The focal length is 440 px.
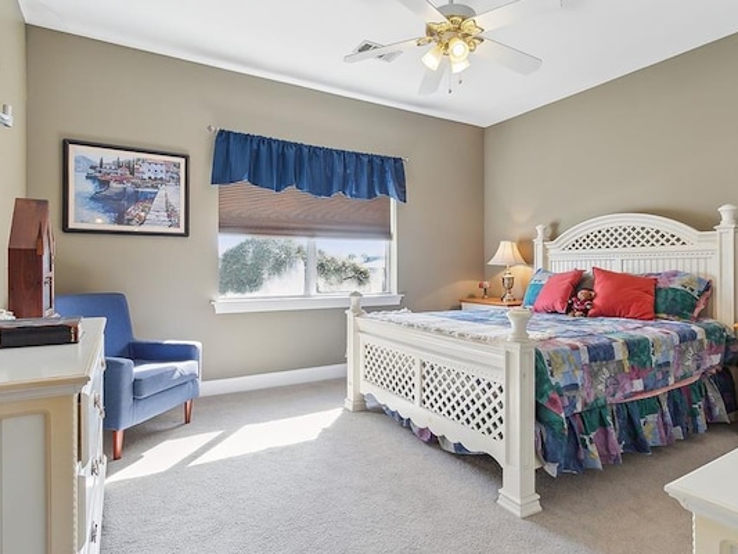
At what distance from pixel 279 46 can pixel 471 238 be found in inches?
117

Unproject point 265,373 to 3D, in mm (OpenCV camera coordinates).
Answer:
(-943, 872, 3940)

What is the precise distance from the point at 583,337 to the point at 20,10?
13.2ft

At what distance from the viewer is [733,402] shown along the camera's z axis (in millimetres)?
3095

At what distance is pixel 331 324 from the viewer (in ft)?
14.1

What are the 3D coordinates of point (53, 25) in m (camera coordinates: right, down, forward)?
(-2.21, -1.75, 3.05)

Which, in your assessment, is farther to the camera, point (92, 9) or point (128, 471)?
point (92, 9)

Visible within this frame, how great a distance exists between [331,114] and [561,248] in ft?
8.52

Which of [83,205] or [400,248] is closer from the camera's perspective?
[83,205]

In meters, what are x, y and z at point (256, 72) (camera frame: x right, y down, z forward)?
(-0.97, -1.77, 3.81)

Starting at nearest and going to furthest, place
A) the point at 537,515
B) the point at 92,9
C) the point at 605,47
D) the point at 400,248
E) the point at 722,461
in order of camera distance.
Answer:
the point at 722,461 < the point at 537,515 < the point at 92,9 < the point at 605,47 < the point at 400,248

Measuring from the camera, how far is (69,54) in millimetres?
3141

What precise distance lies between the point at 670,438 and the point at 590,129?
2.84 m

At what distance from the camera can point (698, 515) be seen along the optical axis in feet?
2.54

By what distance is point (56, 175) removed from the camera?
312 centimetres

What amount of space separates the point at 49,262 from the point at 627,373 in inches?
116

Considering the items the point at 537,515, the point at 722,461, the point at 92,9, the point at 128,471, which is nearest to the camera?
the point at 722,461

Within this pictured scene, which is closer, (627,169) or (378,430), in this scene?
(378,430)

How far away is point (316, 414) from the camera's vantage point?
10.6 feet

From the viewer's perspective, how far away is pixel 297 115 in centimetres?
407

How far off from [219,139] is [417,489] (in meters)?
3.07

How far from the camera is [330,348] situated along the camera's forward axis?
4291 mm

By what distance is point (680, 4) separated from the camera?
2.92 m
